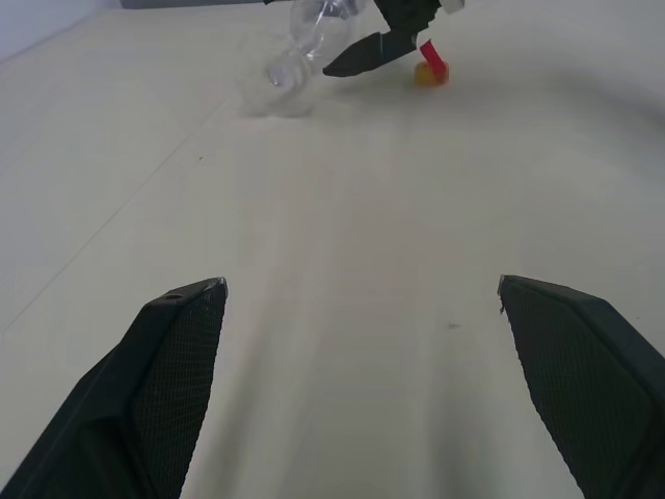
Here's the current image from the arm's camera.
Prompt: Estimate depth: the yellow-and-red cap at (426, 74).
a: 18.3cm b: 37.4cm
Response: b

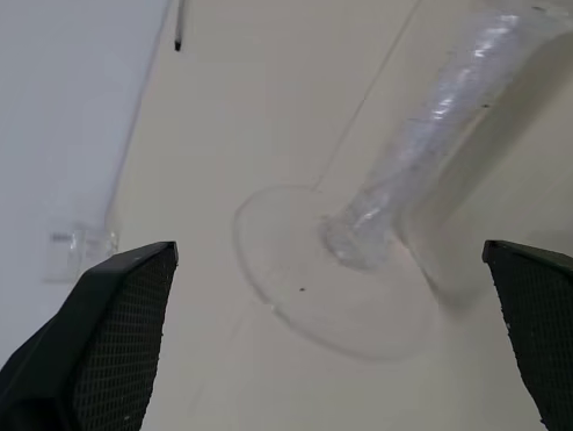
Prompt: Estimate depth: the spot at pixel (450, 113).
a: 6.3cm b: 9.1cm c: 13.3cm d: 4.3cm
Response: c

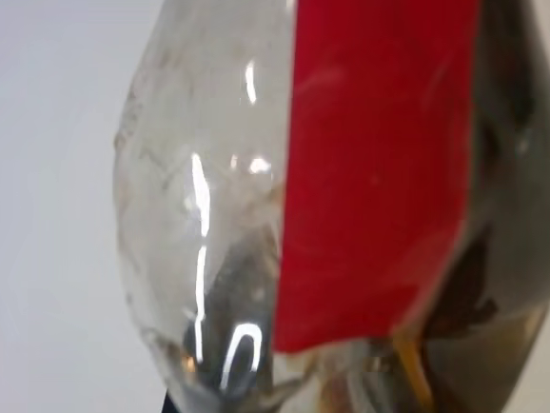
Prompt: Estimate depth: the spot at pixel (471, 380).
a: 30.1cm b: 55.9cm c: 16.2cm d: 8.7cm
Response: c

